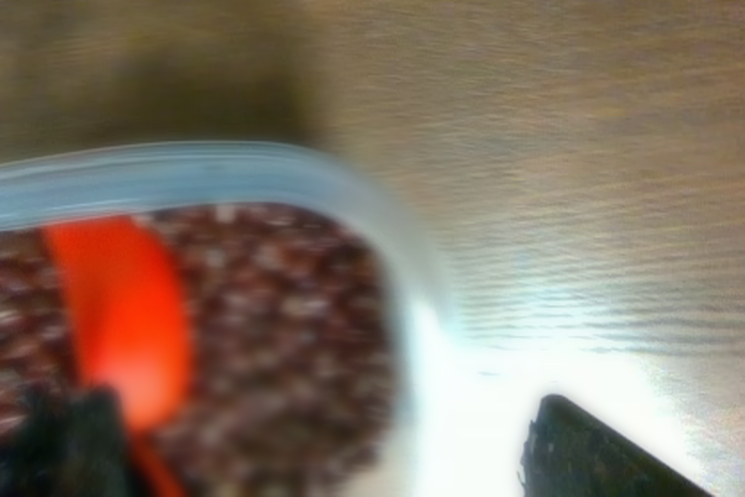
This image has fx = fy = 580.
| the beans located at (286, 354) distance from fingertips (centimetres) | 6.3 |
